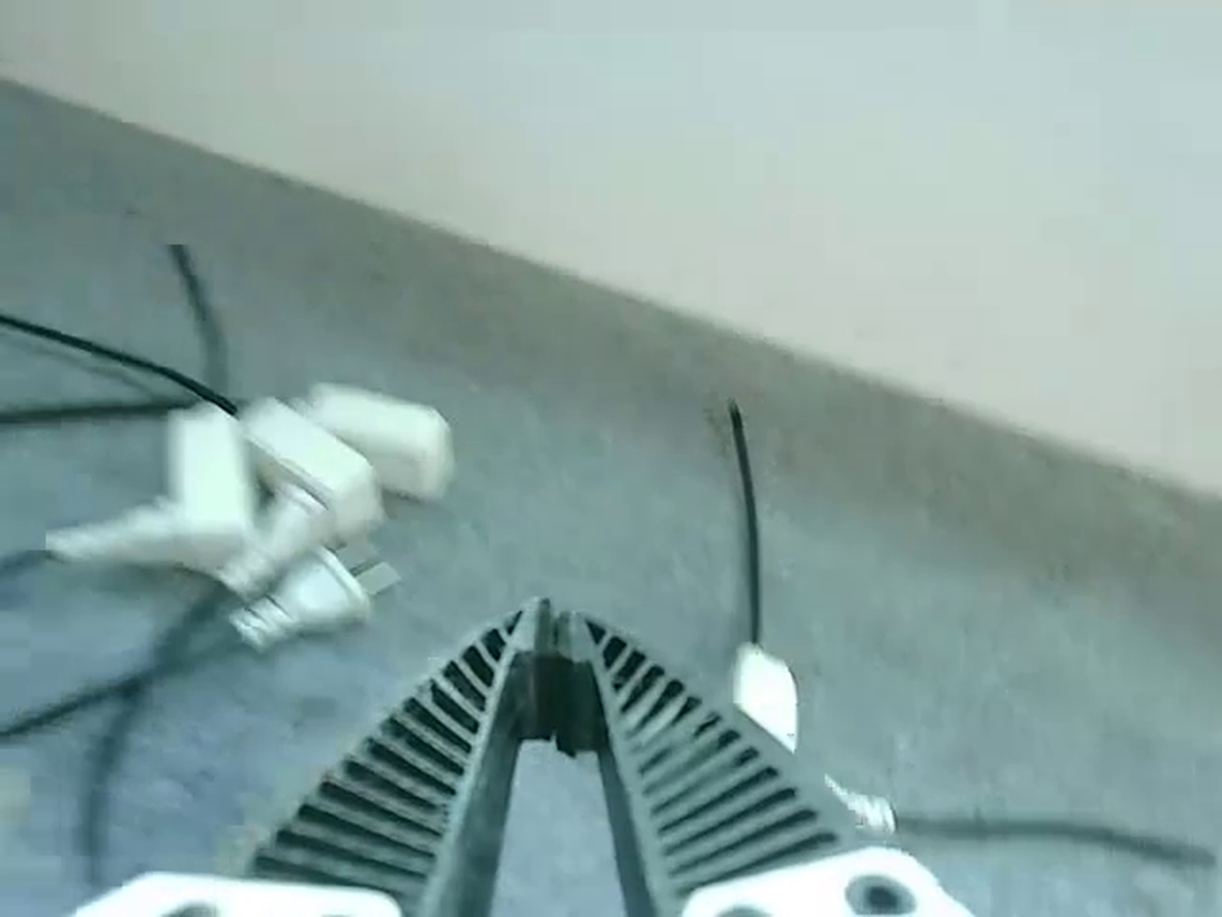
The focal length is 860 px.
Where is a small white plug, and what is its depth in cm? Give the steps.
Pixel: (319, 597)
Edges: (302, 561), (322, 631)
Size in the image = √((322 − 302)² + (631 − 561)²) = 73 px
Actual size ≈ 2.4 cm
Depth = focal length × actual size ÷ size in the image = 860 × 2.4 ÷ 73 = 28.3 cm
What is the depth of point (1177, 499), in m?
0.437
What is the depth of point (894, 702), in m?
0.319
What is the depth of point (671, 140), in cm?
39.2
